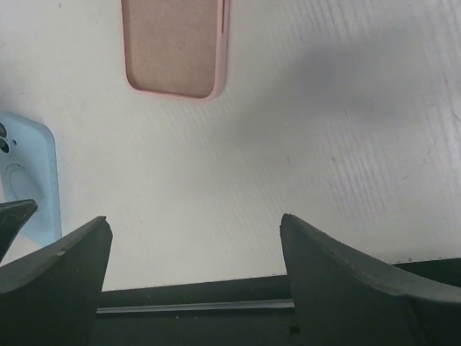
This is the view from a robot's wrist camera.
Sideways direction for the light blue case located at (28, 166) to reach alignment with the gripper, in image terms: right.
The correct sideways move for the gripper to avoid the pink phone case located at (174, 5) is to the right.
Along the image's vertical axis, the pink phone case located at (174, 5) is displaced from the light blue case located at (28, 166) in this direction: up.
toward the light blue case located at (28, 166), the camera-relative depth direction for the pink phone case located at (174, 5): farther
